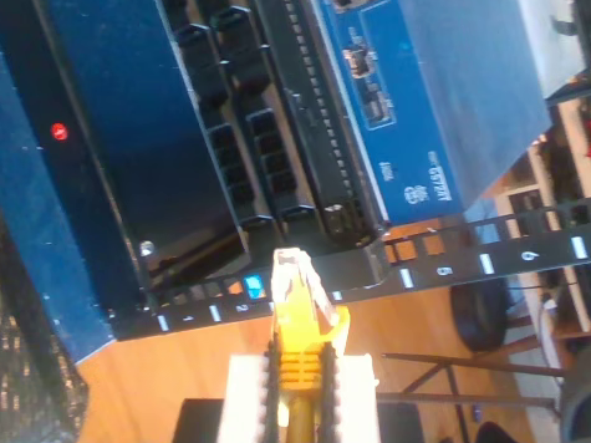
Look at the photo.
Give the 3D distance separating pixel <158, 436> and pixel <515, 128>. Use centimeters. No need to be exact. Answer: 120 cm
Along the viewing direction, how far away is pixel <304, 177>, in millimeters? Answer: 410 mm
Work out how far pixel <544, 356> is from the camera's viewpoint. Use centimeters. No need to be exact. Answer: 271 cm
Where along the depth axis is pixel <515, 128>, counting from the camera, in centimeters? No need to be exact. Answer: 49 cm
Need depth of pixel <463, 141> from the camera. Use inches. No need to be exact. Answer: 16 in
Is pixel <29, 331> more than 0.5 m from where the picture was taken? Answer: no
